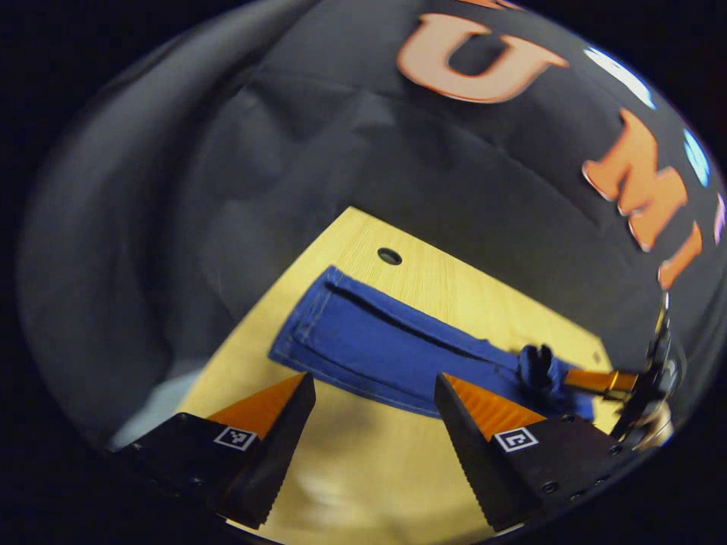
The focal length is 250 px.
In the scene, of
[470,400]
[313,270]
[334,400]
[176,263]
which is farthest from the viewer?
[176,263]

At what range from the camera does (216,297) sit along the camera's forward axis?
55.9cm

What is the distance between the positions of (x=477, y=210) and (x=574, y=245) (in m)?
0.297

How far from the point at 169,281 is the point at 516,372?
733 mm

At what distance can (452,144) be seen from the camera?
41.8 centimetres

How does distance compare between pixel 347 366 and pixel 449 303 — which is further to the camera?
pixel 449 303

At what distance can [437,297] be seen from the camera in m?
0.410

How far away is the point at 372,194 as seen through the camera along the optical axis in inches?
21.49

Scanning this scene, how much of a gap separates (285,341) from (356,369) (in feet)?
0.270

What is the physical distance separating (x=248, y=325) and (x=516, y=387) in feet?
1.275

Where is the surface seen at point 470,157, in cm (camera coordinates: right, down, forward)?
(22.4, -27.8, 42.5)

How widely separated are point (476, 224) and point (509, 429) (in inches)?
21.03

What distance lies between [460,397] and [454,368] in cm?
19.7

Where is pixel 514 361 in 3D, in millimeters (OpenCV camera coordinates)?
(252, 170, 324)

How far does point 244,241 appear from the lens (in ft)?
1.797

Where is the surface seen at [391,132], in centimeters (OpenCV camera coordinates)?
(5.7, -34.4, 43.9)

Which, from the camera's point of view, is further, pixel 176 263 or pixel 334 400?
pixel 176 263

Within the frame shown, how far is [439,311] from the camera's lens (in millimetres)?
378

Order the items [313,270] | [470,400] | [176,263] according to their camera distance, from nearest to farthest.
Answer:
[470,400] → [313,270] → [176,263]

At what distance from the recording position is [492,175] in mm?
432

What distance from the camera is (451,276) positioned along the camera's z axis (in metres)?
0.492

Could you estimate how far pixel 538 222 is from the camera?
0.456 metres
